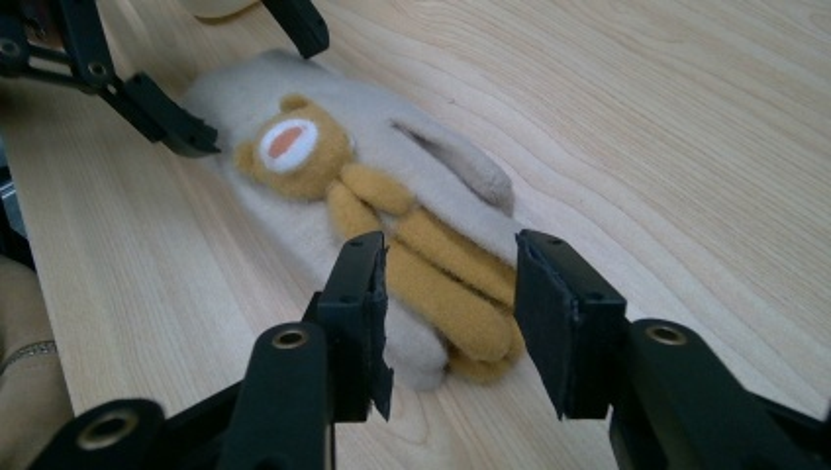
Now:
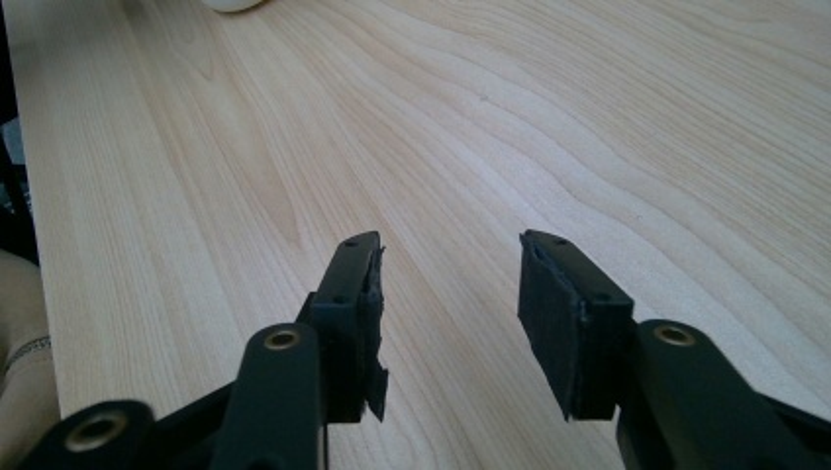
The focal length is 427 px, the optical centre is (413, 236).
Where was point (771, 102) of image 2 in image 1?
[683, 108]
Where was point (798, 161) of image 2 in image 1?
[703, 155]
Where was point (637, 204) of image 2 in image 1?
[581, 190]
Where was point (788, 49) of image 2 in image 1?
[696, 65]
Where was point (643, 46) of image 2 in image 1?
[584, 59]
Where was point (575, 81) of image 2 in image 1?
[529, 88]
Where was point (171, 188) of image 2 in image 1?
[164, 183]
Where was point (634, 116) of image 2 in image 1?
[577, 118]
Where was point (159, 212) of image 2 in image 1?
[154, 205]
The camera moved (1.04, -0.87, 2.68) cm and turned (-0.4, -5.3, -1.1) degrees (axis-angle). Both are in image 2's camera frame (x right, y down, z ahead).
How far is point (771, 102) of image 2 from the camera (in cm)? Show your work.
Same point in image 1: (683, 108)
Lens distortion: small
Without the rotation = (683, 108) rotated by (0.4, 5.3, 1.1) degrees = (745, 102)
Disparity in x = 745 - 771 = -26 px
Pixels from centre = 745 - 413 = 332 px
Depth = (focal length * move right - pixels from centre * move ahead) / disparity = (427 * 1.04 - 332 * 2.68) / (-26) = (444.08 - 889.76) / (-26) = -445.68 / (-26) = 17.1 cm
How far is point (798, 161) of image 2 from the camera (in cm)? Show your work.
Same point in image 1: (703, 155)
Lens distortion: small
Without the rotation = (703, 155) rotated by (0.4, 5.3, 1.1) degrees = (767, 152)
Disparity in x = 767 - 798 = -31 px
Pixels from centre = 767 - 413 = 354 px
Depth = (focal length * move right - pixels from centre * move ahead) / disparity = (427 * 1.04 - 354 * 2.68) / (-31) = (444.08 - 948.72) / (-31) = -504.64 / (-31) = 16.3 cm
